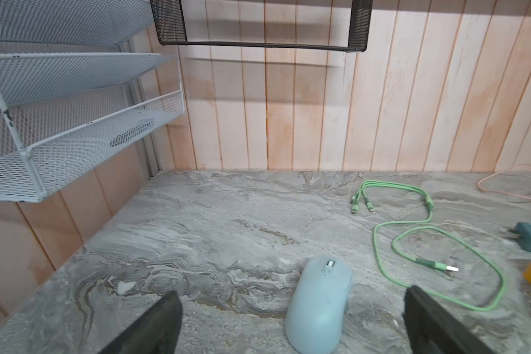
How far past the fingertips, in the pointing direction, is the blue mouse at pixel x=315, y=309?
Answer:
2.9 inches.
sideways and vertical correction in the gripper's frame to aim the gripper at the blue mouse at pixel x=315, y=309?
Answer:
Right by 0.8 inches and down by 4.8 inches.
